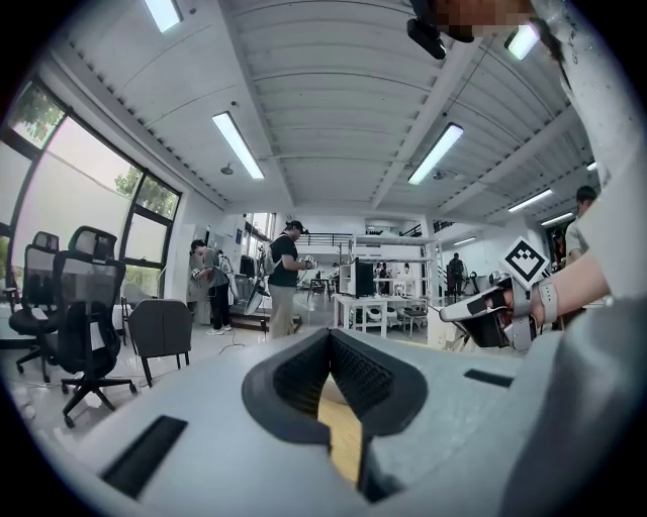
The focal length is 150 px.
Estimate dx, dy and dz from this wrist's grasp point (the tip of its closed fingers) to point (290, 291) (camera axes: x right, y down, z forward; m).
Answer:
(-0.403, 0.350, 1.588)

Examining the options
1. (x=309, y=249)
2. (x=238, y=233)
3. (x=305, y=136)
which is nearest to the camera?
(x=305, y=136)

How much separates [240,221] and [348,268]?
3701 mm

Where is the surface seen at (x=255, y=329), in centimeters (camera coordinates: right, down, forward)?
(-125.4, 132.4, 244.7)

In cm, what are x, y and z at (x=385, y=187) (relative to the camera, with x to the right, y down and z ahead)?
(115.2, -131.8, 265.5)

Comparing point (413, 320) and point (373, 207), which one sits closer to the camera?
point (413, 320)

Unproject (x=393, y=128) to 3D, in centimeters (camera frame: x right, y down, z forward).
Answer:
(87.4, -163.2, 151.3)

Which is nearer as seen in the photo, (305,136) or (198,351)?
(198,351)

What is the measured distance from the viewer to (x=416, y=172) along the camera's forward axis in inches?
73.91

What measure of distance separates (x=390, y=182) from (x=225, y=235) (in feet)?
11.705

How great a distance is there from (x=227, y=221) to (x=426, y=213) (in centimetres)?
514.4

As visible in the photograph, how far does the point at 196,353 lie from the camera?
4.175 ft

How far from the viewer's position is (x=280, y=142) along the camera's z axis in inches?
71.95

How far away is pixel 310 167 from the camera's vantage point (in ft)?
7.795

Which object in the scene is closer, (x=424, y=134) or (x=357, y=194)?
(x=424, y=134)

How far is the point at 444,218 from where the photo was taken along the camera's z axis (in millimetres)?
3371

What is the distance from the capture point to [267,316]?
2.815 meters

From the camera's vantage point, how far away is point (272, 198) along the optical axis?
3374 millimetres

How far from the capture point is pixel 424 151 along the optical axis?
70.44 inches

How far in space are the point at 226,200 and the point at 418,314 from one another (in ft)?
15.814

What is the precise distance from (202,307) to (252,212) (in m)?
2.396

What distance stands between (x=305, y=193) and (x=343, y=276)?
2076mm

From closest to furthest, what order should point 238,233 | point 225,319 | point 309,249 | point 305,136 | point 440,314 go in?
point 440,314
point 305,136
point 225,319
point 238,233
point 309,249

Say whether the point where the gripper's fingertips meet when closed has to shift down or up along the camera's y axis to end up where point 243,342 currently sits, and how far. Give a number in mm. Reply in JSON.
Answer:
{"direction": "down", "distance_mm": 1183}

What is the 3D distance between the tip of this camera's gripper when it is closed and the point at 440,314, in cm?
21.1

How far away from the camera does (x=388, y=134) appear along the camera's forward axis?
5.335ft

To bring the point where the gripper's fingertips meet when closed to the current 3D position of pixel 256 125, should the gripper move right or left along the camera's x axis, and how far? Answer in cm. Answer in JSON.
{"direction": "left", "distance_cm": 87.5}
